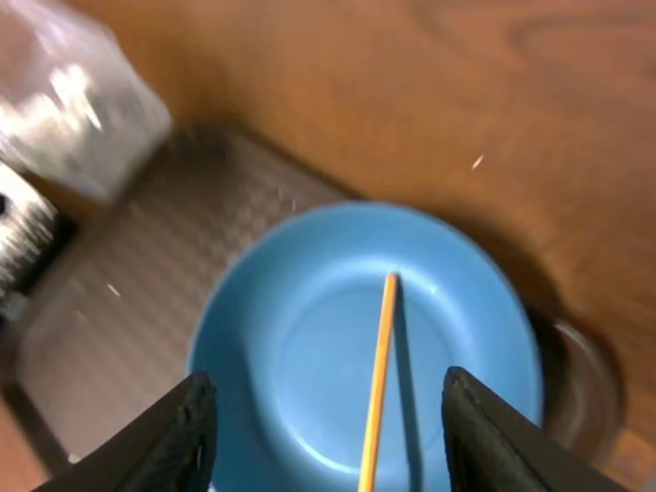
more distant: pixel (321, 84) or pixel (465, 196): Pixel (321, 84).
direct distance pixel (321, 84)–pixel (459, 424): 36.2 cm.
true distance pixel (126, 376) to pixel (465, 196): 29.5 cm.
